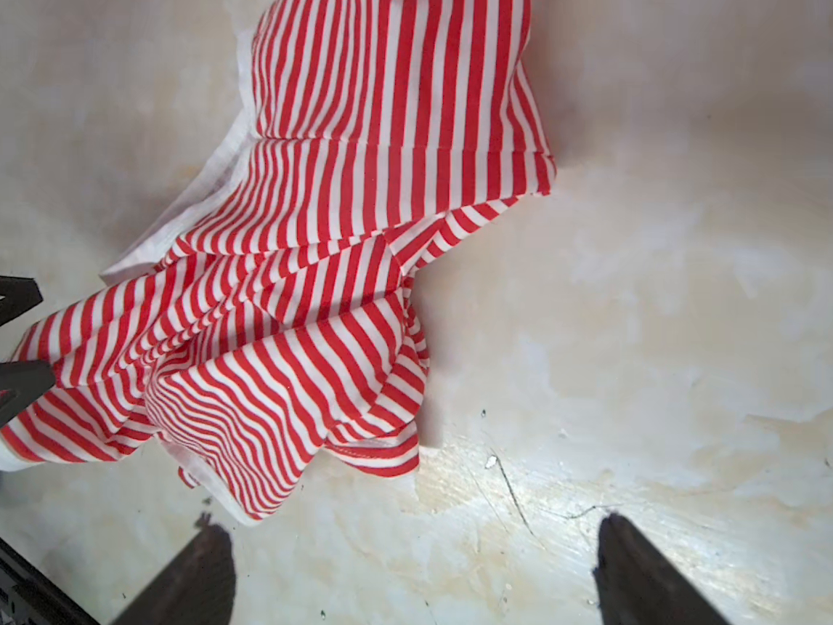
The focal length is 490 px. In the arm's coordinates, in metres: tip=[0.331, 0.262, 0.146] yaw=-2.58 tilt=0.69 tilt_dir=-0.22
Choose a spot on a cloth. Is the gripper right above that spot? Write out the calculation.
Cloth: pixel (246, 350)
Where the gripper would land: (565, 394)
Error right in the picture ≈ -0.140 m
Error up in the picture ≈ 0.014 m
Picture right, in the arm's axes = (cos(yaw), sin(yaw)) = (cos(-2.58), sin(-2.58)) = (-0.846, -0.533)
Picture up, in the arm's axes = (-sin(yaw), cos(yaw)) = (0.533, -0.846)
Move = error right × picture right + error up × picture up = -0.140 × (-0.846, -0.533) + 0.014 × (0.533, -0.846) = (0.126, 0.063) m
Target = tip + move = (0.331, 0.262) + (0.126, 0.063) = (0.457, 0.325) m
Distance to move = √(0.126² + 0.063²) = 0.141 m
Lined up (within 0.02 m)? 0.141 ≥ 0.02, so no
